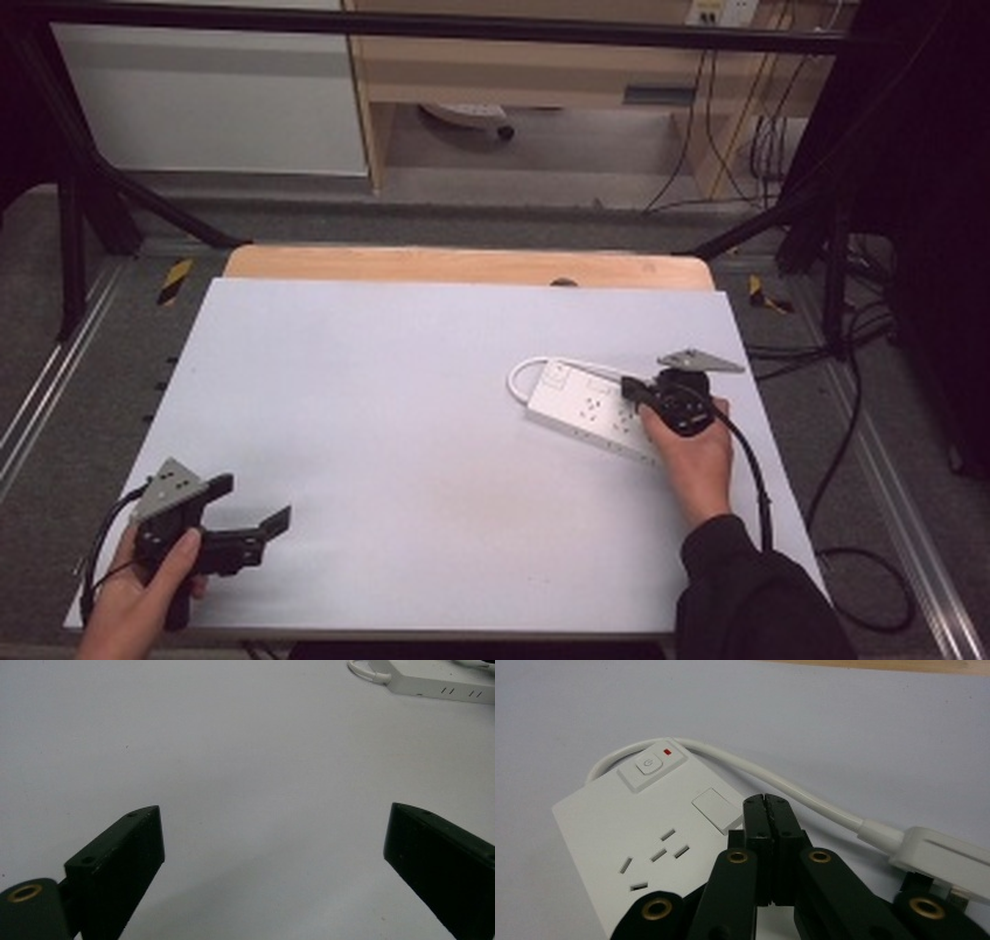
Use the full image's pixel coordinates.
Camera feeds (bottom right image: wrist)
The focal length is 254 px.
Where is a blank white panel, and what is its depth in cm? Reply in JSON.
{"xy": [717, 809], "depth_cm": 12.8}
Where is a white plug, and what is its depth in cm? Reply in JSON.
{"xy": [944, 855], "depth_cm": 9.1}
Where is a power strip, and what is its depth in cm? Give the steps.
Location: (635, 835)
Edges: (577, 867), (730, 786)
Apparent size = sqrt((730 - 577)^2 + (867 - 786)^2) = 173 px
Actual size: about 8.4 cm
Depth = focal length * actual size / apparent size = 254 * 8.4 / 173 = 12.3 cm
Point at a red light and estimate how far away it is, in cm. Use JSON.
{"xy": [668, 751], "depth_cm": 16.0}
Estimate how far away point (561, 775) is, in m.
0.20
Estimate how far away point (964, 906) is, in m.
0.08
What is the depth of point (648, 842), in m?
0.12
